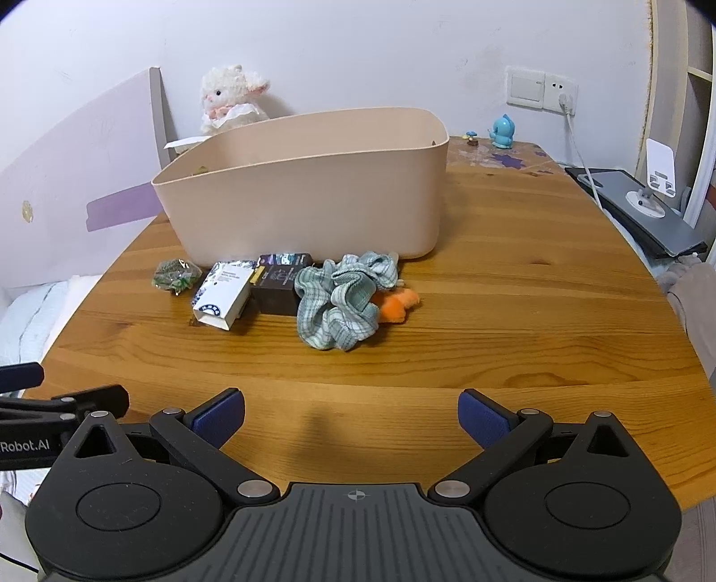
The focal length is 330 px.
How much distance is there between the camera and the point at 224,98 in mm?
515

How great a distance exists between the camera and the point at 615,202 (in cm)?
47.2

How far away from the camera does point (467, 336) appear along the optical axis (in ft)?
0.816

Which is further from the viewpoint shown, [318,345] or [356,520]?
[318,345]

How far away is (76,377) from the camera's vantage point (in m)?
0.254

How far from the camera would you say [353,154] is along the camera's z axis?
230 mm

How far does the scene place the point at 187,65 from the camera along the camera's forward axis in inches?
21.13

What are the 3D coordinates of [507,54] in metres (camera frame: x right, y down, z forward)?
(0.308, -0.531, 0.477)

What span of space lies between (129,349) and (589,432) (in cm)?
35.2

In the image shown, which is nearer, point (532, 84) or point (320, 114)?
point (320, 114)

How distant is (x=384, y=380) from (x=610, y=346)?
0.194 meters

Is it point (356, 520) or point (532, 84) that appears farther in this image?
point (532, 84)

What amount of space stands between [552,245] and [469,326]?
17.1cm

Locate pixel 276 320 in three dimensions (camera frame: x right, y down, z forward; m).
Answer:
(-0.069, 0.005, 0.283)

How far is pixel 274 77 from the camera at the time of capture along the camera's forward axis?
0.571 metres

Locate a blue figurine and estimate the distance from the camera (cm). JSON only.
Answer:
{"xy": [502, 131], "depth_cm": 54.0}

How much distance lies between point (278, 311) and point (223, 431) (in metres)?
0.181

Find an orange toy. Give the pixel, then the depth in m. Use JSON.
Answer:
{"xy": [396, 305], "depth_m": 0.254}

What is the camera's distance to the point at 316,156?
0.233 m

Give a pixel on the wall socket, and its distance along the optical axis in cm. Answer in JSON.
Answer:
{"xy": [542, 90], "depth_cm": 51.1}
